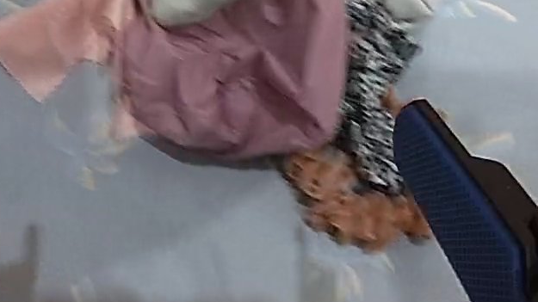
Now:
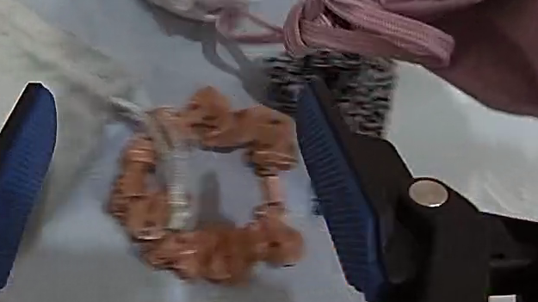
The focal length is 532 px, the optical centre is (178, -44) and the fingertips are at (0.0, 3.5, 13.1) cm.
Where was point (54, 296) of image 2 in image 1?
[222, 237]
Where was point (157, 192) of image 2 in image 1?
[326, 158]
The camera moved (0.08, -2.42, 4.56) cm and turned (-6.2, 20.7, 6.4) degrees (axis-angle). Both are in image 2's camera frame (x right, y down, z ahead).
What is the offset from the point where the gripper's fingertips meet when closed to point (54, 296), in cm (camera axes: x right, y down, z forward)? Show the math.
In image 1: (222, 237)
Lens distortion: too large to triangulate
Estimated depth ≈ 14.9 cm
Right of the camera ≈ -4.2 cm
Down from the camera ≈ 11.4 cm
Offset = (right, down, depth) - fingertips = (-4.2, 11.4, 14.9) - (0.0, 3.5, 13.1) = (-4.2, 7.9, 1.8) cm
Would the fingertips close on that exact spot? no
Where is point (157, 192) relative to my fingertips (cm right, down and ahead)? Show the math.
In image 1: (326, 158)
Lens distortion: large, but it has little effect on this depth
Without the rotation = (326, 158) rotated by (6.2, -20.7, -6.4) degrees = (146, 82)
Disparity in y = 82 - 192 = -110 px
Pixels from centre = 82 - (-44) = 126 px
Depth = (focal length · move down - pixels from centre · move ahead) / disparity = (532 · (-2.42) - 126 · 4.56) / (-110) = (-1287.44 - 574.56) / (-110) = -1862 / (-110) = 16.9 cm
Right of the camera ≈ -0.7 cm
Down from the camera ≈ 8.1 cm
Offset = (right, down, depth) - fingertips = (-0.7, 8.1, 16.9) - (0.0, 3.5, 13.1) = (-0.7, 4.6, 3.8) cm
Would the fingertips close on that exact spot? no
